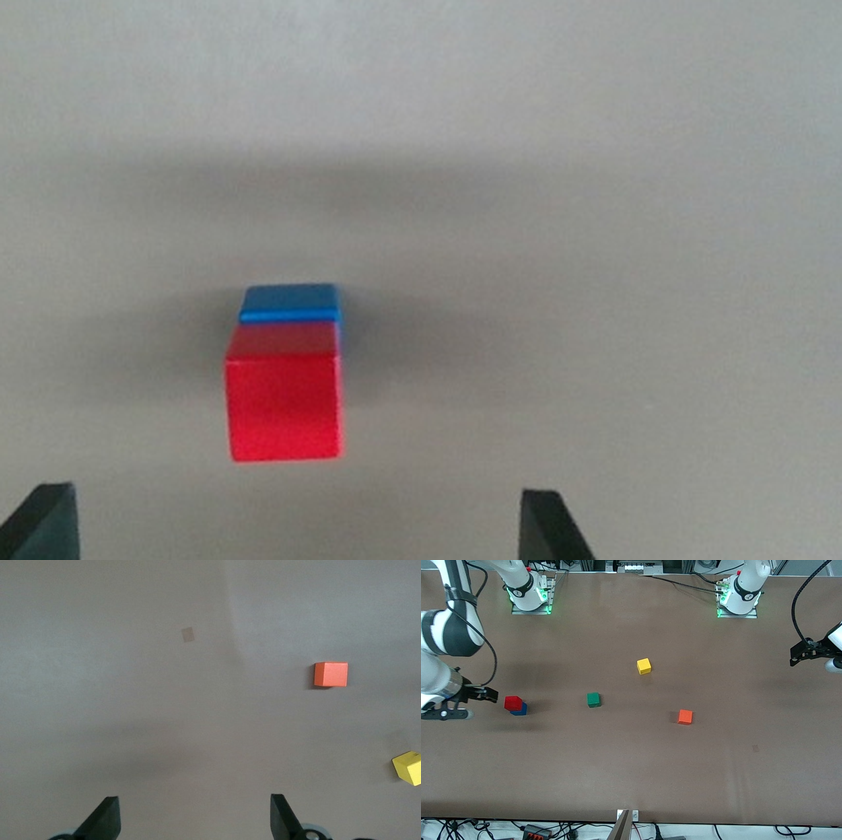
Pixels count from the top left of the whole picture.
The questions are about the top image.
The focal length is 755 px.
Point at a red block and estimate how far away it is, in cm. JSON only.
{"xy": [284, 405], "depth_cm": 32.6}
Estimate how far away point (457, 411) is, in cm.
43.3
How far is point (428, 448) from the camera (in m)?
0.437
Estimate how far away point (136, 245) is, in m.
0.405
